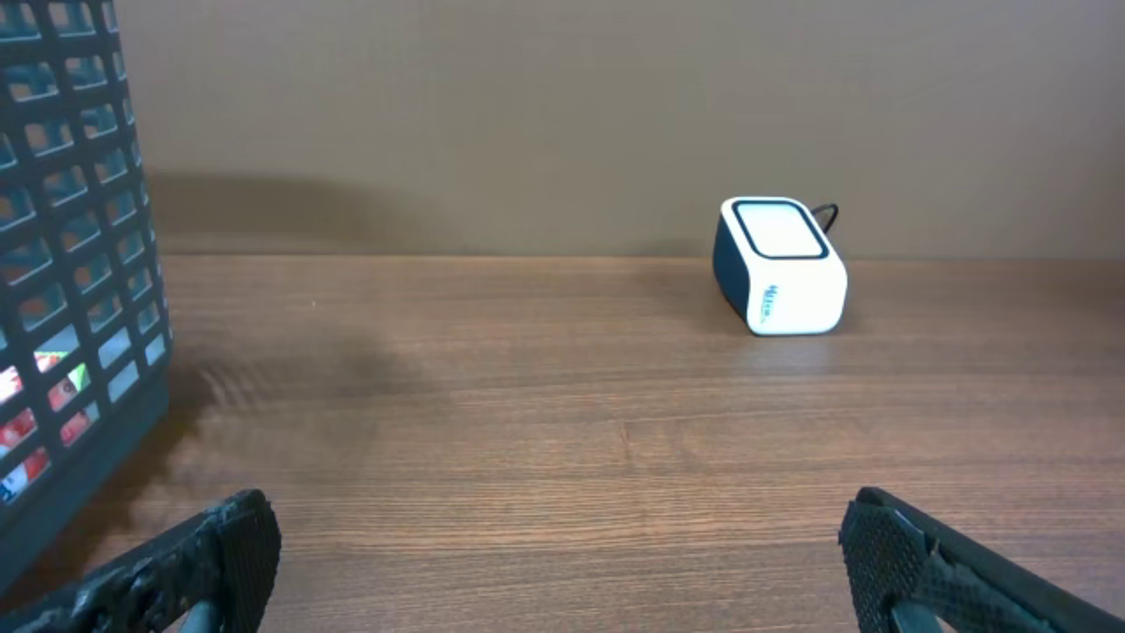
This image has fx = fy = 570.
The basket at [79, 211] would end up on which side, left or right, if the picture were turned through 360°?
=> left
The scanner at [784, 264] never gets reached by a sideways scan starting at the image centre if the scan goes which way, right or left?
=> left
